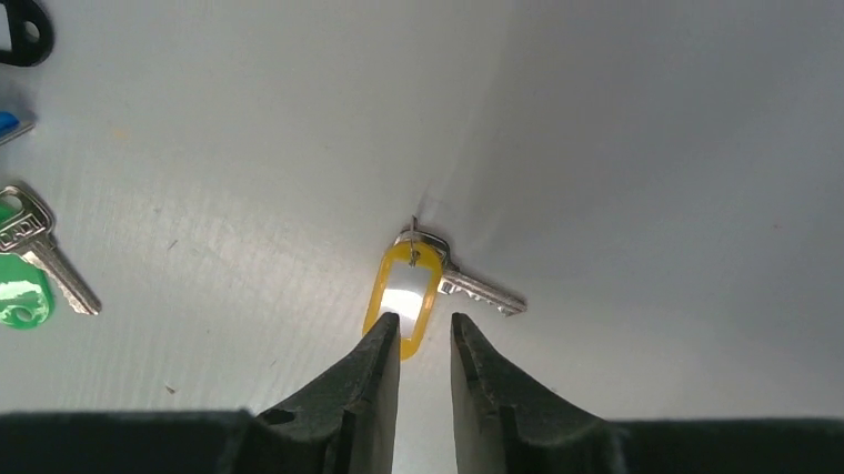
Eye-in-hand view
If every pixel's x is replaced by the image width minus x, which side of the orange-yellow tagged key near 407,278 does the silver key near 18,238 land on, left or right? Right
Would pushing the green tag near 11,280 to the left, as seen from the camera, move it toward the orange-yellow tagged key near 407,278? No
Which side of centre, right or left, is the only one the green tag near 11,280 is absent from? Right
